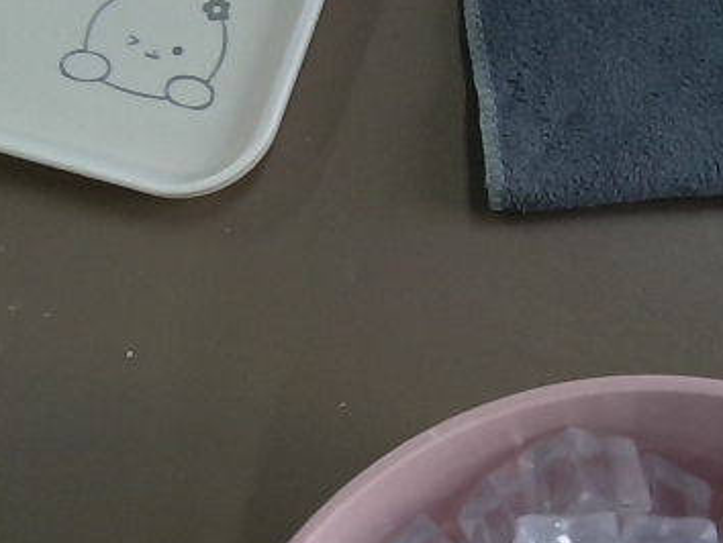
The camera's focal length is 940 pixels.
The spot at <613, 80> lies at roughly 31.5cm from the camera.
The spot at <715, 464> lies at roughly 23.0cm from the camera.
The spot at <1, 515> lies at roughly 31.6cm from the camera.
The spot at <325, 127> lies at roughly 33.6cm from the camera.
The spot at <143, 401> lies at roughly 32.0cm from the camera.
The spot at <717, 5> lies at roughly 31.5cm from the camera.
